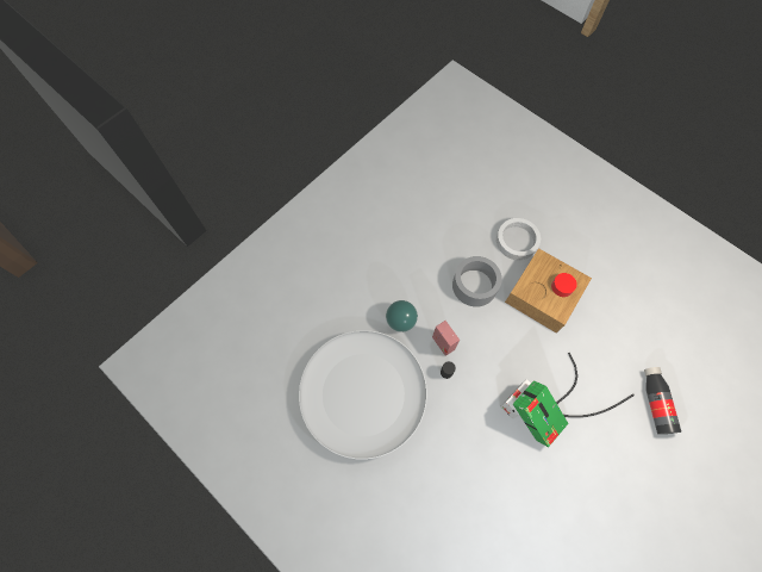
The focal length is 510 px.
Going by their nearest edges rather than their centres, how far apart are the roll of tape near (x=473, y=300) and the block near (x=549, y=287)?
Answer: Around 0.9 in
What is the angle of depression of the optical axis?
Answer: Around 67 deg
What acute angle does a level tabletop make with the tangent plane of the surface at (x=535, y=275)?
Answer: Around 1 deg
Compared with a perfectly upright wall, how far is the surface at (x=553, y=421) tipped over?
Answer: Around 48 deg
